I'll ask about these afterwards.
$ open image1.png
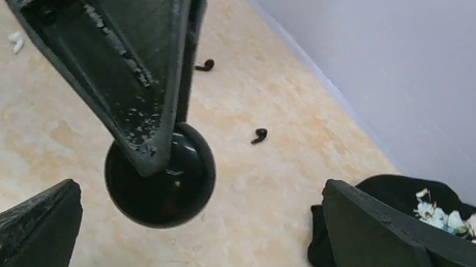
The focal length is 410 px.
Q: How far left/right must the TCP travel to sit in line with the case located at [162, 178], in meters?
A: 0.018 metres to the left.
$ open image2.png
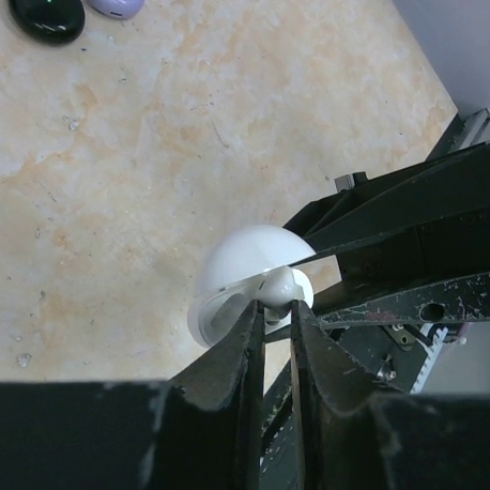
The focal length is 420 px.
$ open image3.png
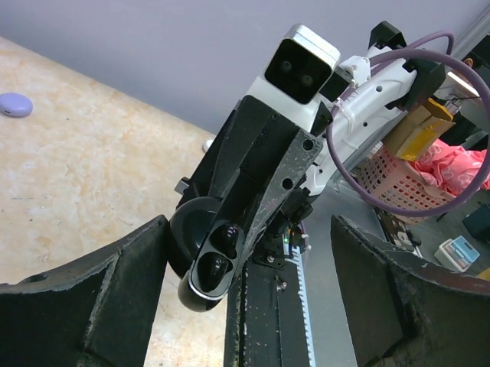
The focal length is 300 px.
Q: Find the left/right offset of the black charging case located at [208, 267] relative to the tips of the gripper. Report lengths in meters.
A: 0.019 metres to the left.
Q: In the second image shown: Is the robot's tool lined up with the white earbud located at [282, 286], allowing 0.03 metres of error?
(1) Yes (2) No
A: 1
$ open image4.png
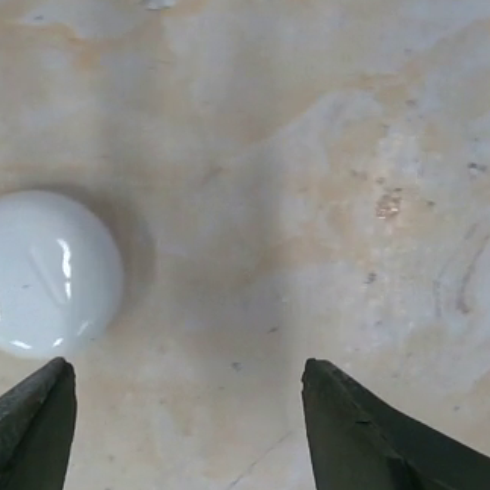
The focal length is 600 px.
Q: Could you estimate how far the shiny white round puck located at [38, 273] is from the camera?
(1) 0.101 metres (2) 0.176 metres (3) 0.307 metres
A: 2
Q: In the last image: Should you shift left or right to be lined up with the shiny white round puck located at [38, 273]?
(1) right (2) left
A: 2
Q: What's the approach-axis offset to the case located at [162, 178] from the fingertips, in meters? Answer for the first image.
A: 0.013 metres.
